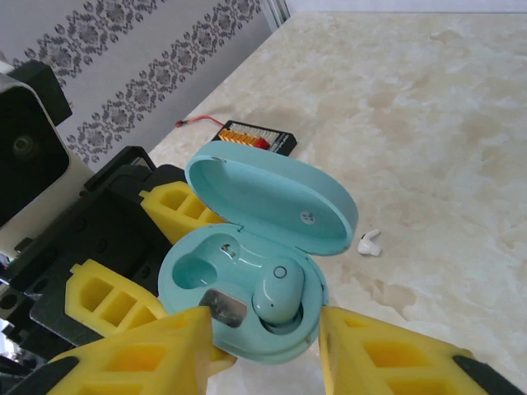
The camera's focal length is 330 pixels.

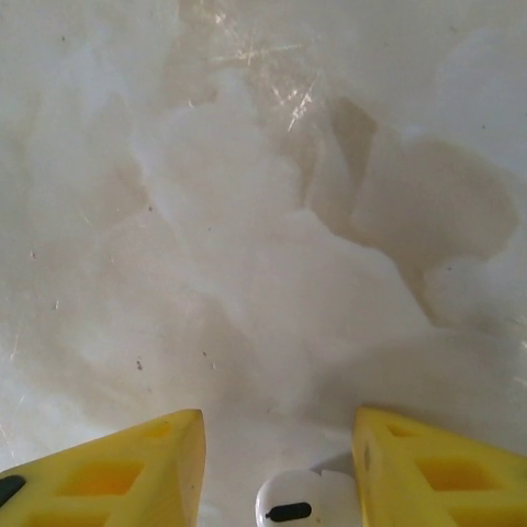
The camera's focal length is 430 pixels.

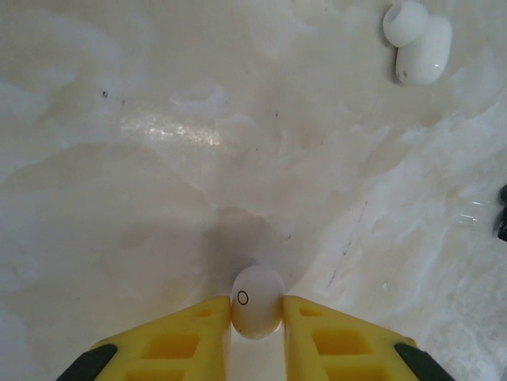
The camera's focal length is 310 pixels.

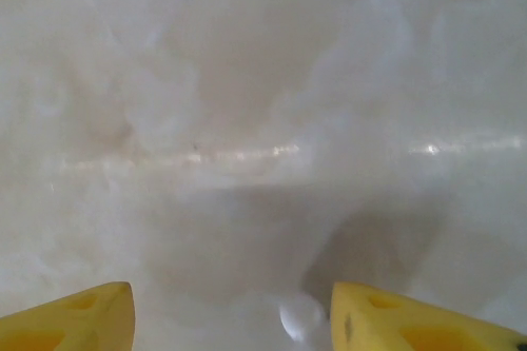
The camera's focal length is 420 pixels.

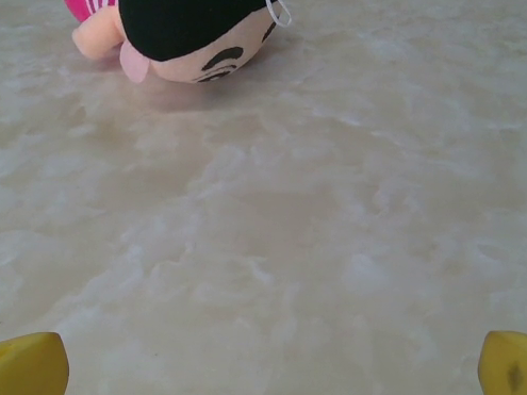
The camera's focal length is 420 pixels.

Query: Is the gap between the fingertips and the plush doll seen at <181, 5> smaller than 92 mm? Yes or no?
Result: no
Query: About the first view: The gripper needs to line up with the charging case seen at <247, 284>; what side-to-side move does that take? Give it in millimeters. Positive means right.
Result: -6
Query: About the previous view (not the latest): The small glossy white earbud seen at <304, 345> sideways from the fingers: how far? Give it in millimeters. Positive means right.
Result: 21
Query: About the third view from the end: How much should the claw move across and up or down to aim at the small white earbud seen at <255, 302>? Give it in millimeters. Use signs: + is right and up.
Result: (0, 7)
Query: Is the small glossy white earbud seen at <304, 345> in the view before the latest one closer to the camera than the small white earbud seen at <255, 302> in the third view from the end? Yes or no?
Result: no
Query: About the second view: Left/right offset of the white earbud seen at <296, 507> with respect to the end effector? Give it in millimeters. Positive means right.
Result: 3
